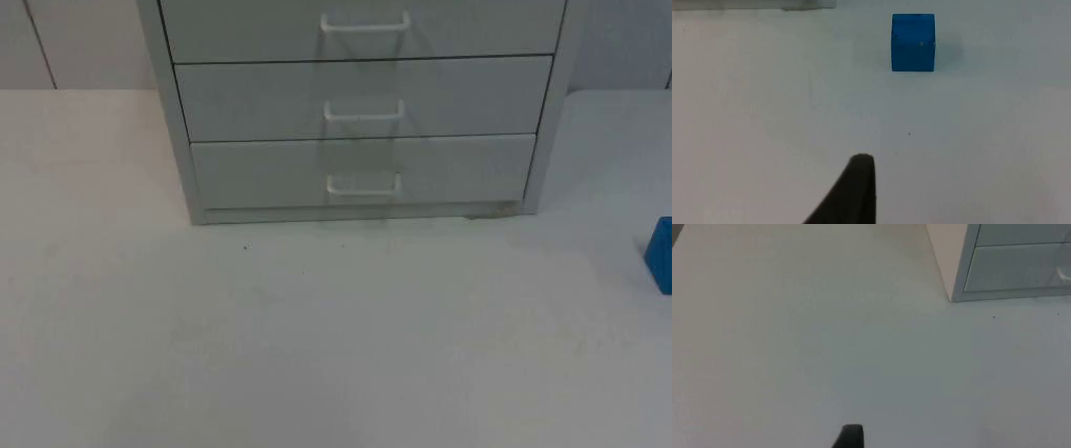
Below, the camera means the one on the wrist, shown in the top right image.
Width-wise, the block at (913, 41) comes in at 5.0 cm.
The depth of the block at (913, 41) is 47.2 cm.
